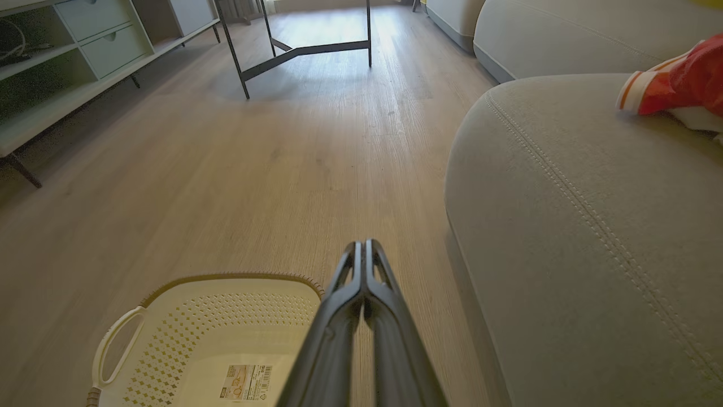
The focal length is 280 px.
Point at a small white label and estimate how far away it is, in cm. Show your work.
Location: (247, 380)
Edge pixels: (224, 381), (269, 383)
Size in the image = √((269 - 224)² + (383 - 381)²) = 45 px
True size ≈ 7.7 cm
Depth = focal length × true size / size in the image = 280 × 7.7 / 45 = 47.9 cm
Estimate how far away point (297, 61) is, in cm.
173.0
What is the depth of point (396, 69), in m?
1.498
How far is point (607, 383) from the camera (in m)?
0.190
